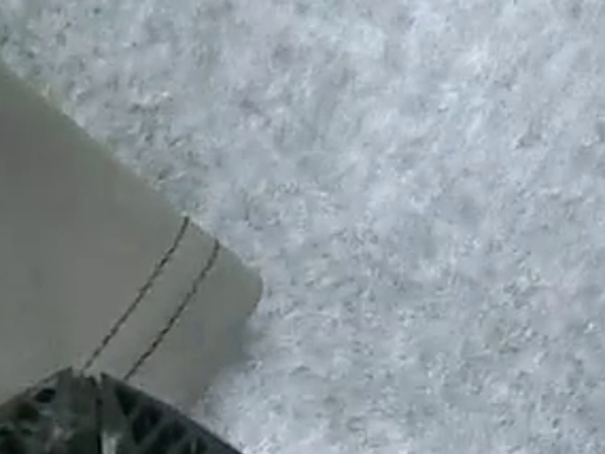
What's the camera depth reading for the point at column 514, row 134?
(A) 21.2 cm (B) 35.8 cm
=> (A) 21.2 cm
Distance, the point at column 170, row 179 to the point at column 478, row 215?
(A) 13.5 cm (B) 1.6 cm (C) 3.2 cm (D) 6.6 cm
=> (D) 6.6 cm
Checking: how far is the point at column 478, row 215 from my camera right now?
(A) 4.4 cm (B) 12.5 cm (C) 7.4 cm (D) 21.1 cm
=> (D) 21.1 cm
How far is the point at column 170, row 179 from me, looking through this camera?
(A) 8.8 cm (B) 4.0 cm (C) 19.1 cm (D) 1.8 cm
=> (C) 19.1 cm
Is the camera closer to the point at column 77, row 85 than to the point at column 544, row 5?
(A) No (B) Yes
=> (B) Yes
